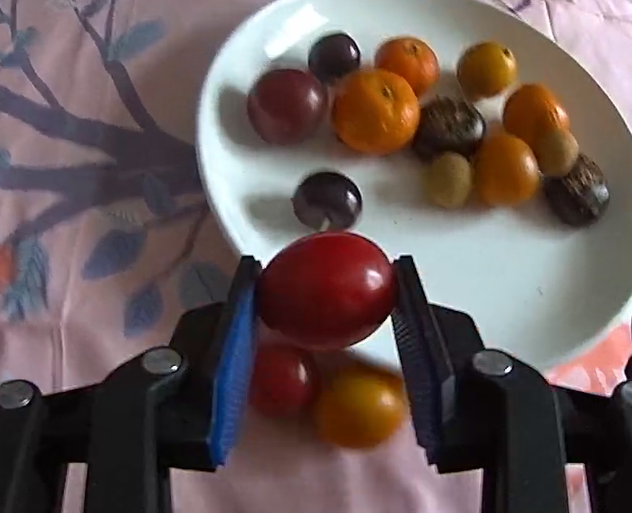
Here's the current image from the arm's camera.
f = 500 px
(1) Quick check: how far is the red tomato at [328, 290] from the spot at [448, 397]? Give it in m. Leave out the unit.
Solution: 0.043
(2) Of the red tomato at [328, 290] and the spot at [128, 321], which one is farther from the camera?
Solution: spot at [128, 321]
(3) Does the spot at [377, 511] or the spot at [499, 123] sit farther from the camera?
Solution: spot at [499, 123]
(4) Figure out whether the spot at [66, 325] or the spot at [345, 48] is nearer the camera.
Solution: spot at [66, 325]
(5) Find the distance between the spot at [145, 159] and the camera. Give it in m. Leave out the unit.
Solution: 0.242
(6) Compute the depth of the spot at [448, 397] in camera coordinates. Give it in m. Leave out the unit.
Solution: 0.076
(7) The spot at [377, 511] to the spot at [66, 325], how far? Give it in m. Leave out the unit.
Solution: 0.153
